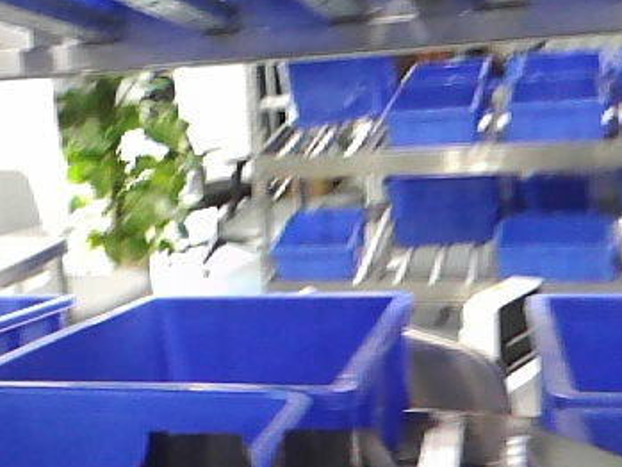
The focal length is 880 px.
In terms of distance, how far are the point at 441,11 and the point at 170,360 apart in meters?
0.506

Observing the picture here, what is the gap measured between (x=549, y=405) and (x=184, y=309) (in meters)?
0.482

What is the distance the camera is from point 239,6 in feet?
3.355

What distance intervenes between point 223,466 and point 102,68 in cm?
111.6

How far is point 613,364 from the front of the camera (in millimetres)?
963

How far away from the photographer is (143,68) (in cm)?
115.3

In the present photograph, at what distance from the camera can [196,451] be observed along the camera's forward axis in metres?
0.111

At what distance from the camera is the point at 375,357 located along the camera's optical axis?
2.583 feet

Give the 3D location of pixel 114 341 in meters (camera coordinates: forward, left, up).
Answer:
(0.967, 0.218, -0.120)

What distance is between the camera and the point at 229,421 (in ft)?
2.120

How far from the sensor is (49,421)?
68.1 centimetres

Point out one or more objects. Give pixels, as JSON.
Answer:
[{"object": "potted plant", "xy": [134, 180]}]

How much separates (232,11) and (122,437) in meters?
0.551

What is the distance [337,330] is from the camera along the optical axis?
1003mm

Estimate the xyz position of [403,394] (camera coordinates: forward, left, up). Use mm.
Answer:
(960, -100, -175)
